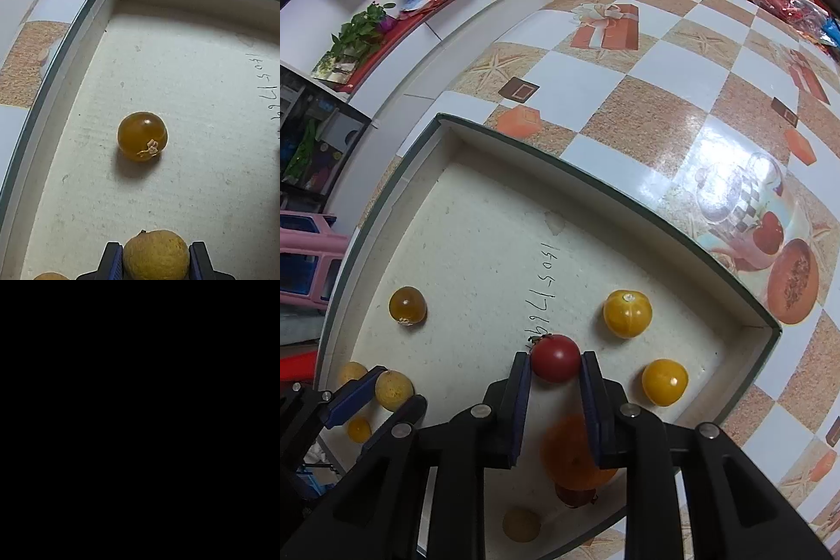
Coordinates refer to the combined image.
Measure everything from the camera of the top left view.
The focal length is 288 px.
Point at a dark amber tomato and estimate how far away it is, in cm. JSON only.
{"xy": [142, 137], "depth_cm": 12.5}
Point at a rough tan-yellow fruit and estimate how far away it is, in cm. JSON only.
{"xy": [156, 258], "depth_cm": 10.6}
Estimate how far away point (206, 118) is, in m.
0.148
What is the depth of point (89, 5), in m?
0.133
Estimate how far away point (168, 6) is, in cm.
16.8
